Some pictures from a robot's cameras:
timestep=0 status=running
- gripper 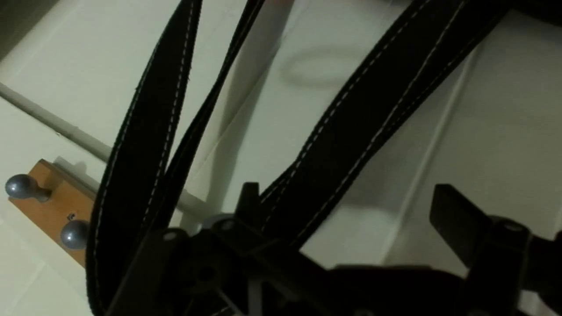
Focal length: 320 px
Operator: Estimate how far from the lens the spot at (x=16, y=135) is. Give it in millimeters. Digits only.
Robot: 336
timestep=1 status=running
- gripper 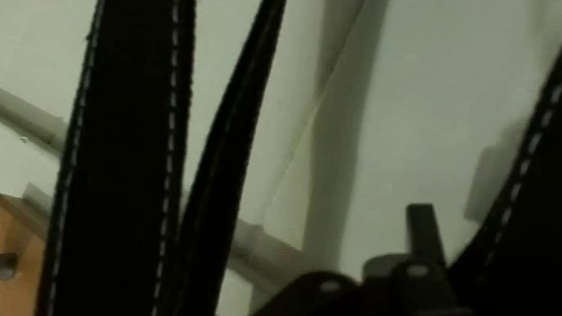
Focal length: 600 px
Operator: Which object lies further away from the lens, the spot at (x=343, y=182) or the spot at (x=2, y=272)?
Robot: spot at (x=2, y=272)
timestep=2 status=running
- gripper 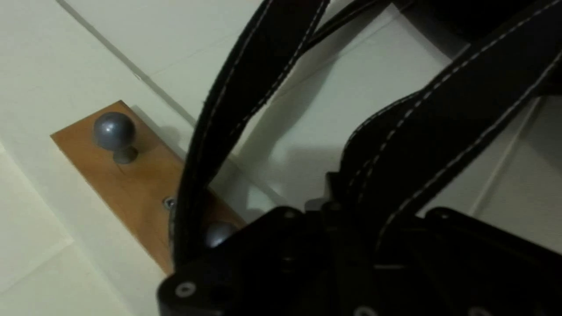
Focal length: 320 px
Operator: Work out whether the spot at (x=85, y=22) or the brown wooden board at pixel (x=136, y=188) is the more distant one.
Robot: spot at (x=85, y=22)
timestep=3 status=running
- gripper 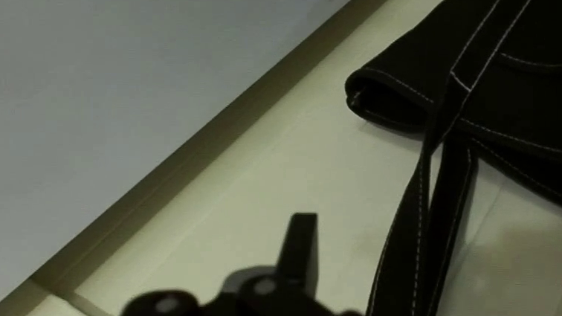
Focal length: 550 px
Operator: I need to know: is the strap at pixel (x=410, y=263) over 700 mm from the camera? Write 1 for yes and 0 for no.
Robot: 0
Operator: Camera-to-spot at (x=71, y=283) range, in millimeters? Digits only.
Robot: 534
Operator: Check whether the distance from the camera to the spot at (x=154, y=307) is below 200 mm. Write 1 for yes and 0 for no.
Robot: 1
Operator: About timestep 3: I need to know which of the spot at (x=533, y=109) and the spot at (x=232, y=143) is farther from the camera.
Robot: spot at (x=232, y=143)
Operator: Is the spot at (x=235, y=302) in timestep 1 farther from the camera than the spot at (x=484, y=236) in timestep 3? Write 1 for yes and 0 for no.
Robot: 0
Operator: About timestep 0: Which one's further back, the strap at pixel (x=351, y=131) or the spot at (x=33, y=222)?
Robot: spot at (x=33, y=222)
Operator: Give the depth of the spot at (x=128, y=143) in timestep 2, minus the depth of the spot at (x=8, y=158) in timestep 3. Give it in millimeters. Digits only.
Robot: -273
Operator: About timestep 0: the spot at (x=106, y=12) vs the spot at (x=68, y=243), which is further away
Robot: spot at (x=106, y=12)
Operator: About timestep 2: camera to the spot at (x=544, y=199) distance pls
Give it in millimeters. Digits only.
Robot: 249
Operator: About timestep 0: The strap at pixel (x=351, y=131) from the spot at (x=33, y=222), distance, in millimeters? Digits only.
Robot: 278
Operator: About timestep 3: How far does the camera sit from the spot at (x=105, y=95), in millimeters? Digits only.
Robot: 477
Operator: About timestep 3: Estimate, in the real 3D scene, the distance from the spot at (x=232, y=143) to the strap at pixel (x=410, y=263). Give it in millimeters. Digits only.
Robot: 290
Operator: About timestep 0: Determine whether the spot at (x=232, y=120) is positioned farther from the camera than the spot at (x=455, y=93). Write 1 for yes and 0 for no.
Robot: 1
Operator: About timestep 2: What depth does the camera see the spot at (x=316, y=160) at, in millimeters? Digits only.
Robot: 237
